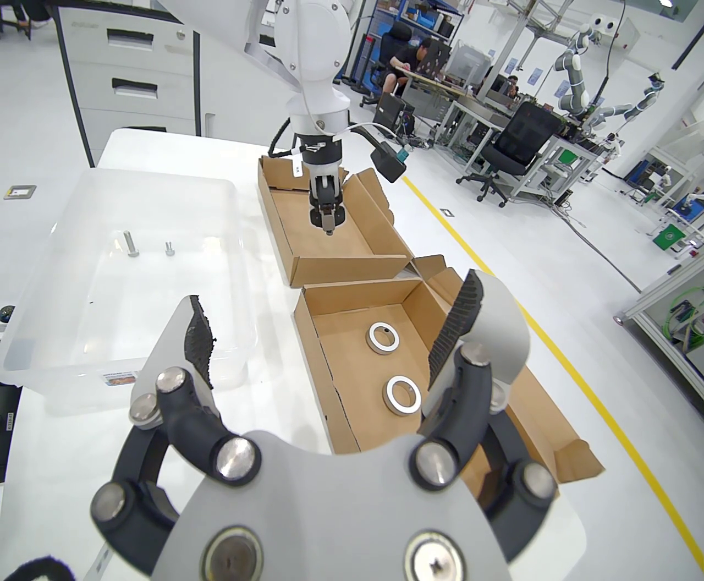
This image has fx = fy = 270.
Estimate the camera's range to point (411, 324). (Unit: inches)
About 17.9 in
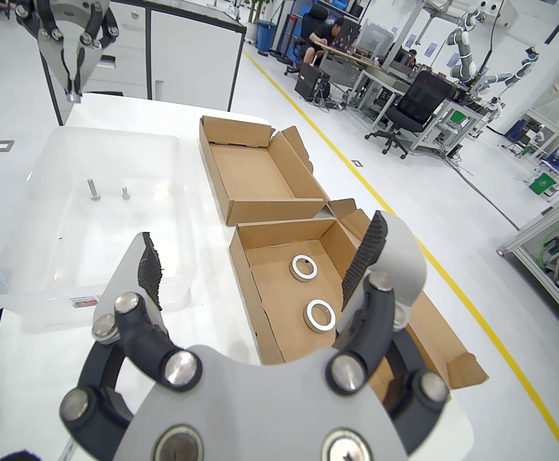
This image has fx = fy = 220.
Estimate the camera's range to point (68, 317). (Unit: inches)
About 9.5 in
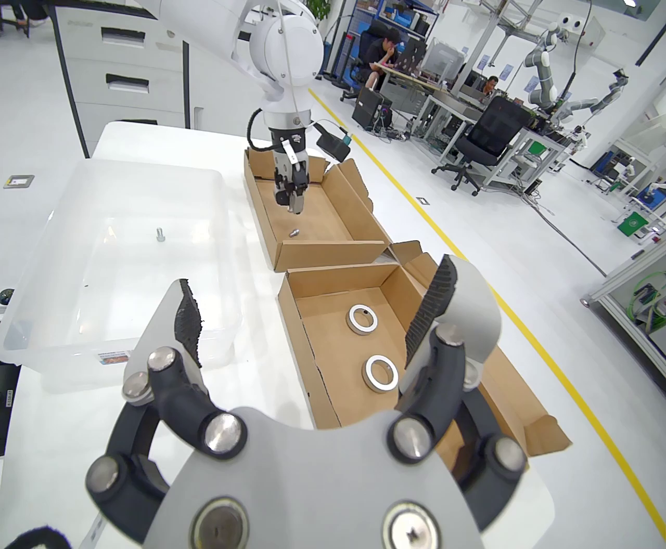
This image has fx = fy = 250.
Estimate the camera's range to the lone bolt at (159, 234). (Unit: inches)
About 15.7 in
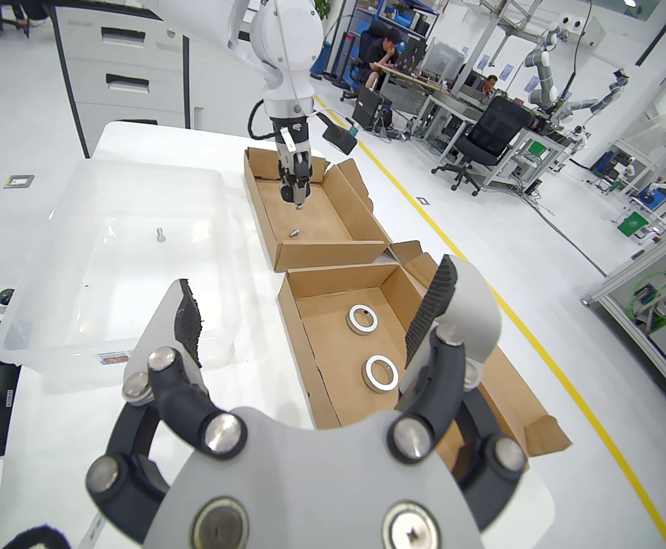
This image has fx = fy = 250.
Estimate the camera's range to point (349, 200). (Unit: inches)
About 23.4 in
